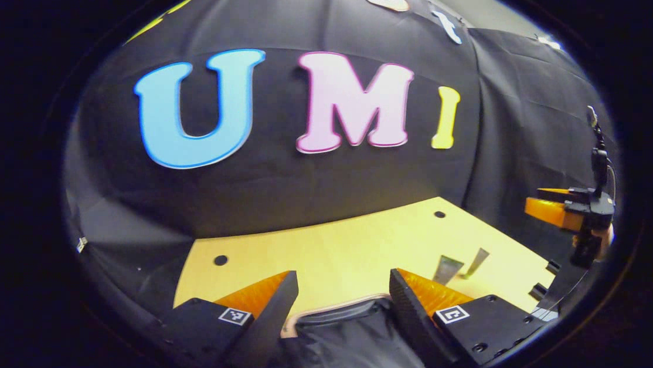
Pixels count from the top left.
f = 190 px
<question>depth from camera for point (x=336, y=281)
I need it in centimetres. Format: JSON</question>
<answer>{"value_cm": 42.1}</answer>
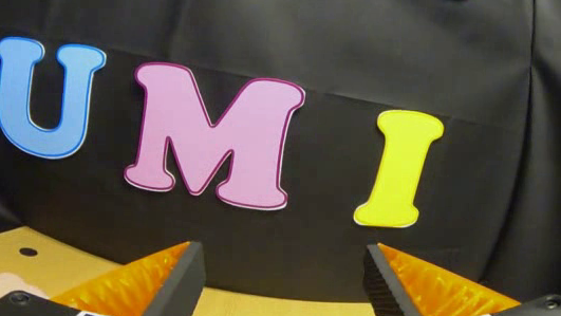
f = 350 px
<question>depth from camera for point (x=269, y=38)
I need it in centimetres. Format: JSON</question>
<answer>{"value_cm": 62.9}</answer>
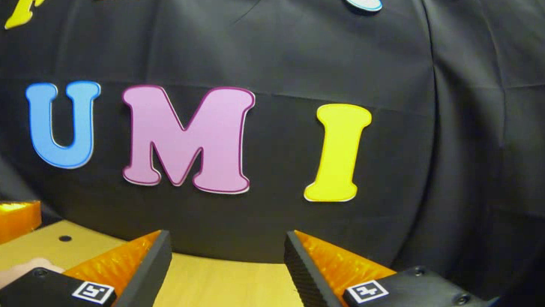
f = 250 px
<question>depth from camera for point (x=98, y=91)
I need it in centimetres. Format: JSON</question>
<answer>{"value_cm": 51.1}</answer>
